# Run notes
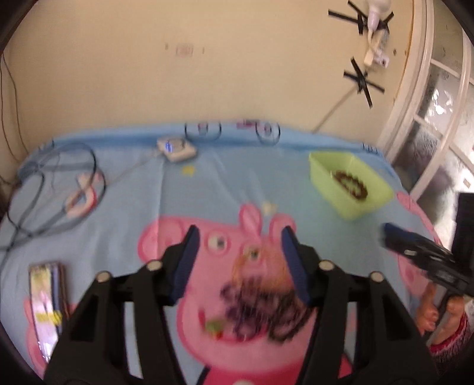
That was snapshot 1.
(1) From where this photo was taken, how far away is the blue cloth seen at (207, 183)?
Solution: It's about 11.9 inches away.
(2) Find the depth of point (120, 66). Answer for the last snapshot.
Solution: The camera is 10.0 inches from point (120, 66).
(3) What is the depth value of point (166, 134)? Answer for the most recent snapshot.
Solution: Estimated at 14.2 inches.
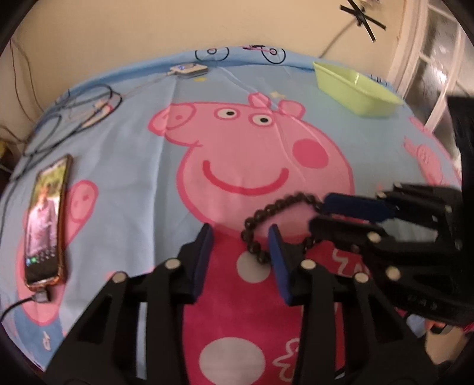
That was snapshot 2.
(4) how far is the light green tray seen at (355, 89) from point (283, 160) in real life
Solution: That's roughly 7.9 inches.
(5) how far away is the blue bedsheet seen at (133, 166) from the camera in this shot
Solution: Roughly 6.2 inches.
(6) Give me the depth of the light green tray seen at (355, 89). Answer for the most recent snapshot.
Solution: I'd estimate 8.6 inches.
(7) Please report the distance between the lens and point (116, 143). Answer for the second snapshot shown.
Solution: Approximately 7.1 inches.
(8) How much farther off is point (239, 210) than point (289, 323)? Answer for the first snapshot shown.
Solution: Close to 4.5 inches.
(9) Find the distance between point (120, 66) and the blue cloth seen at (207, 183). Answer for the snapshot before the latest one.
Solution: It comes to 12.4 inches.
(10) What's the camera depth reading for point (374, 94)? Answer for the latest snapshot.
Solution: 11.9 inches.
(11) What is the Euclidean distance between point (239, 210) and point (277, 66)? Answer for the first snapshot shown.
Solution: Approximately 13.1 inches.
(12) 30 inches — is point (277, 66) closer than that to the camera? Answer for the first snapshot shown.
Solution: Yes
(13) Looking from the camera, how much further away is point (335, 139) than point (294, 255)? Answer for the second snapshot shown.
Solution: 4.6 inches more distance.
